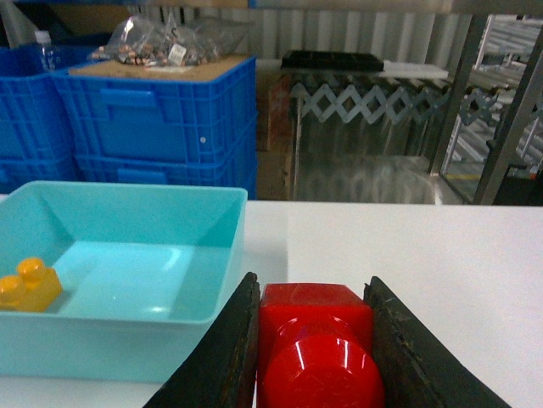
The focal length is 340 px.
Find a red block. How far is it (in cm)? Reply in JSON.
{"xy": [316, 331], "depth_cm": 7.7}
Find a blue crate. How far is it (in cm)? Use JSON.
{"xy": [180, 122], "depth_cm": 64.1}
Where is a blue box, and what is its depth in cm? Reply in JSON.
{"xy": [146, 257], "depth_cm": 50.7}
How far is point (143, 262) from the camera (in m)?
0.50
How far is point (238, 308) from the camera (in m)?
0.08
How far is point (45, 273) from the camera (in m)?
0.41
